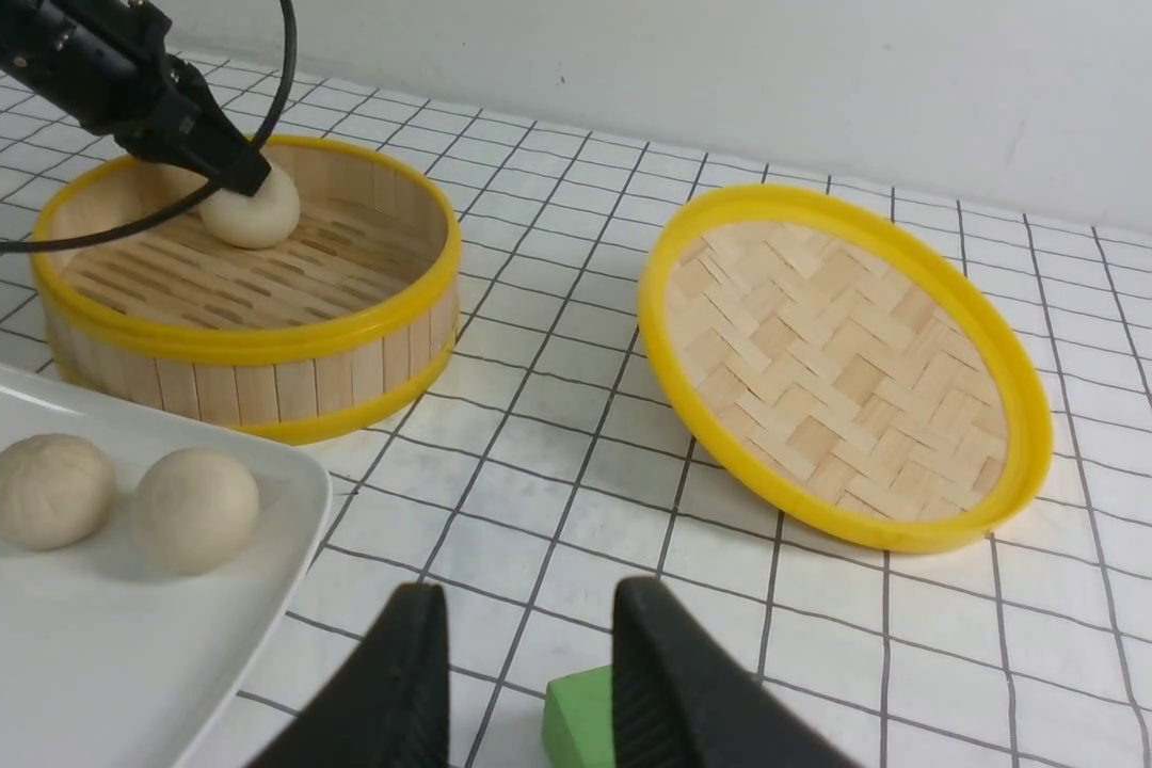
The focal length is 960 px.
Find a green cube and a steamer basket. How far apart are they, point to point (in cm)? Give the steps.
Green cube: pixel (576, 732), depth ≈ 32.2 cm
Steamer basket: pixel (286, 339), depth ≈ 44.1 cm
Gap across the image ≈ 18.4 cm
Depth gap = 44.1 - 32.2 = 11.9 cm
Straight-line distance = √(gap across the image² + depth gap²) = √(18.4² + 11.9²) = 21.9 cm
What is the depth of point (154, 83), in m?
0.45
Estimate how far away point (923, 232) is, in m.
0.68
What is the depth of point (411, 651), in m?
0.10
